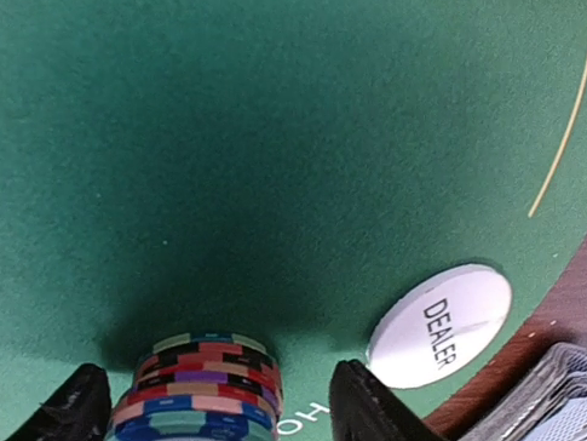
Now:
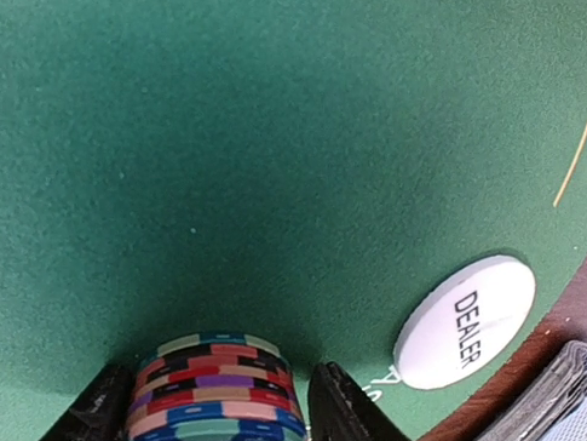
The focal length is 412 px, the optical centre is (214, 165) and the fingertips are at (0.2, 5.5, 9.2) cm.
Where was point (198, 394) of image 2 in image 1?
[171, 388]
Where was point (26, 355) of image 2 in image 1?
[24, 349]
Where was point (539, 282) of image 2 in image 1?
[515, 289]
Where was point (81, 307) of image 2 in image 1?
[71, 307]
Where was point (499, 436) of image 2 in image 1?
[482, 434]
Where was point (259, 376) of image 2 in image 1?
[236, 372]
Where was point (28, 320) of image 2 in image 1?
[25, 318]
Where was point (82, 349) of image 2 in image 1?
[73, 344]
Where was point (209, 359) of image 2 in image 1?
[197, 356]
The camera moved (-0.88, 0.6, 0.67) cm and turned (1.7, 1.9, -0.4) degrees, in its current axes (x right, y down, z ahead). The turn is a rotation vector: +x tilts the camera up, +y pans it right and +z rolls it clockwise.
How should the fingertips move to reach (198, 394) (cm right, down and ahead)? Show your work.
Same point in image 1: (171, 388)
Lens distortion: too large to triangulate
Estimated depth: about 6.9 cm
Right of the camera: about -0.3 cm
Down from the camera: about 4.3 cm
Offset = (right, down, depth) - fingertips = (-0.3, 4.3, 6.9) - (0.2, 5.5, 9.2) = (-0.5, -1.2, -2.3) cm
Is that point where the fingertips would close? no
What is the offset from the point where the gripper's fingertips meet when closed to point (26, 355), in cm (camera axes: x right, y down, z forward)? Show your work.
Same point in image 1: (24, 349)
Lens distortion: too large to triangulate
Estimated depth: about 8.6 cm
Right of the camera: about -4.6 cm
Down from the camera: about 4.6 cm
Offset = (right, down, depth) - fingertips = (-4.6, 4.6, 8.6) - (0.2, 5.5, 9.2) = (-4.8, -0.9, -0.6) cm
Is that point where the fingertips would close? maybe
